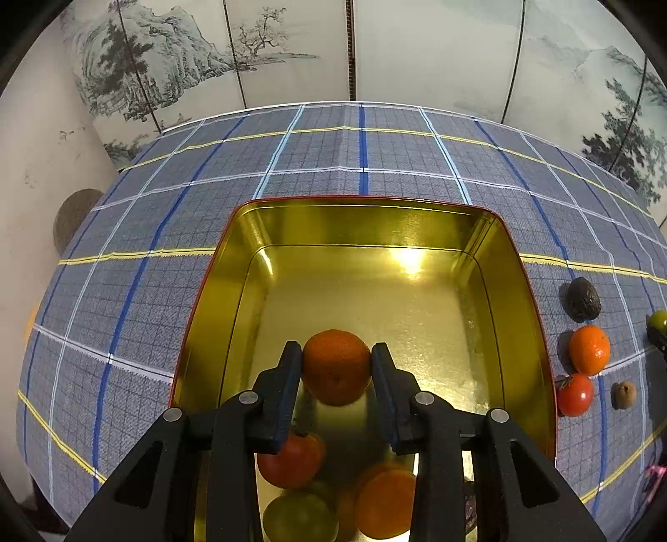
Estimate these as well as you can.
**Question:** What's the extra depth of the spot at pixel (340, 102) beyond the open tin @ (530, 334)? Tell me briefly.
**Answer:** 0.267 m, approximately.

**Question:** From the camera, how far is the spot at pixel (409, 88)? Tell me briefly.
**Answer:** Around 0.566 m.

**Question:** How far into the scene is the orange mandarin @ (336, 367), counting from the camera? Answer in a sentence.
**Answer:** I'd estimate 0.109 m.

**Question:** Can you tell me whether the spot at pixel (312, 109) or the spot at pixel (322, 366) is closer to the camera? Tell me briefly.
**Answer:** Going with the spot at pixel (322, 366).

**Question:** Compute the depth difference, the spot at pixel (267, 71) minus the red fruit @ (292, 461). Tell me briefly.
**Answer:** About 0.551 m further away.

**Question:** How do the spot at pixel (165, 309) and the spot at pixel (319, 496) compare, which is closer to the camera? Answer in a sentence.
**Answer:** It looks like the spot at pixel (319, 496) is nearer.

